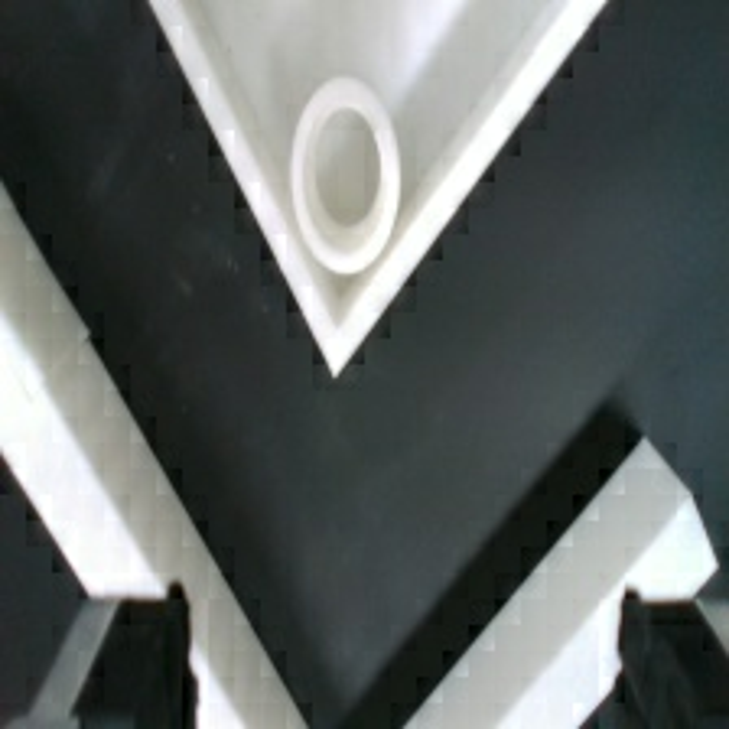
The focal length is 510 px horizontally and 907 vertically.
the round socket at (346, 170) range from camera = 18.1 centimetres
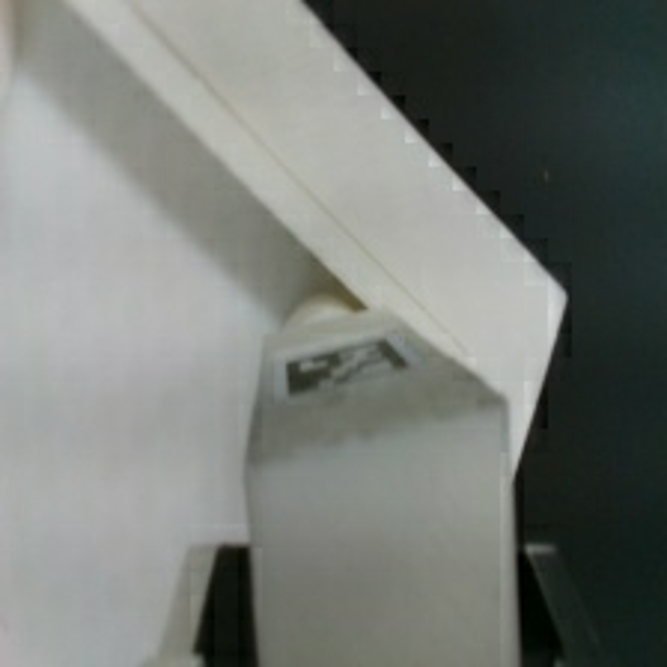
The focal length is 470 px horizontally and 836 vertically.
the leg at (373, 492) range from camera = 6.1 centimetres
